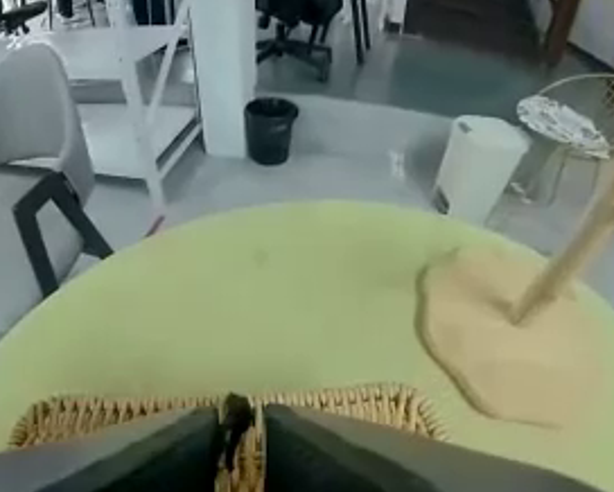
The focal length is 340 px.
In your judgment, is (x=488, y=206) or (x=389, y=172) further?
(x=389, y=172)

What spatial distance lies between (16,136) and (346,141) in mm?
1448

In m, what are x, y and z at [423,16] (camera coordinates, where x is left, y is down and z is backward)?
(-1.131, -2.075, -2.757)

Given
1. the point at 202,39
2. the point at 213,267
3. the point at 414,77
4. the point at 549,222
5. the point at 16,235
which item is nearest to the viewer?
the point at 213,267

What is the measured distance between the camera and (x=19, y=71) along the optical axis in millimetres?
538

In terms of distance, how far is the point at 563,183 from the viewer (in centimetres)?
154.4

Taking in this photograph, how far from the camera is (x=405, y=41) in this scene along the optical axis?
8.155 ft

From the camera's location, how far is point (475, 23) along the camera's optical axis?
9.192 feet

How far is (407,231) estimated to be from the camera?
324 mm

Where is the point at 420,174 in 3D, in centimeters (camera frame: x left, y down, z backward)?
(-58.7, -35.8, -171.2)

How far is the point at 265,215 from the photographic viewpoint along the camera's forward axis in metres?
0.33

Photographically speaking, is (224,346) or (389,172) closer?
(224,346)

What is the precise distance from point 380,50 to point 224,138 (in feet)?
4.60

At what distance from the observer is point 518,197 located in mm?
1608

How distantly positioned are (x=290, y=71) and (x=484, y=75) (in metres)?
1.35

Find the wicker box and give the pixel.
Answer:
[93, 420]

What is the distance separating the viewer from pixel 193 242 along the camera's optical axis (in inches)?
11.55

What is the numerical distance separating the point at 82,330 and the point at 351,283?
21.6 cm
